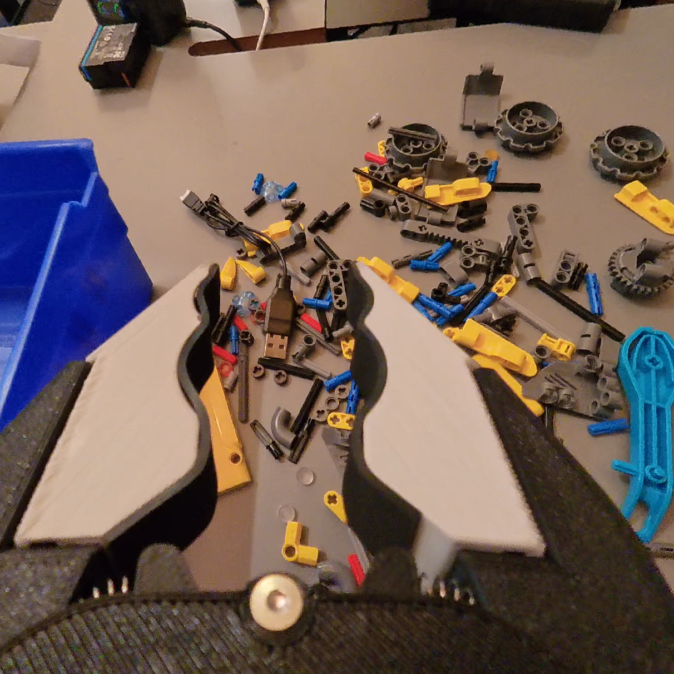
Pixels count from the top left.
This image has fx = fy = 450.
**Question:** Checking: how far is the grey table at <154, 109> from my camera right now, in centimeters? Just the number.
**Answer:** 33.6

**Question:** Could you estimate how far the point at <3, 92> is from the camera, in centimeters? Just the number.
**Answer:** 43.5

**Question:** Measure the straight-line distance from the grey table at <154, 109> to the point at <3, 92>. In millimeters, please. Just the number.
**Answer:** 252

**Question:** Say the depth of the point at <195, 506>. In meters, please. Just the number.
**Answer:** 0.070

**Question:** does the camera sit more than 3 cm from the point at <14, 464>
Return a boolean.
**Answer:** true

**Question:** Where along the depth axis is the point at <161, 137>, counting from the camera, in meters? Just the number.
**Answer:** 0.323

